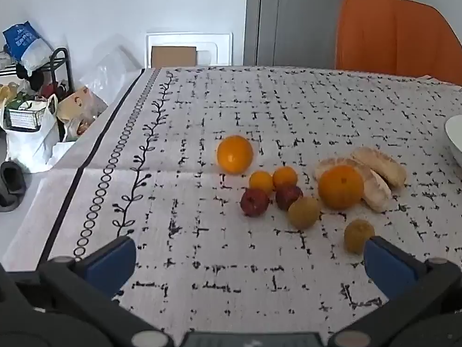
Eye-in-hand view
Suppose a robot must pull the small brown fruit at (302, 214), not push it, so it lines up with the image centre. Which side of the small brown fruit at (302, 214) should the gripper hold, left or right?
Left
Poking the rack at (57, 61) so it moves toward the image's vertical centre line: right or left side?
Left
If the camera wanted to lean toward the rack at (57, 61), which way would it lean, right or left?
Left
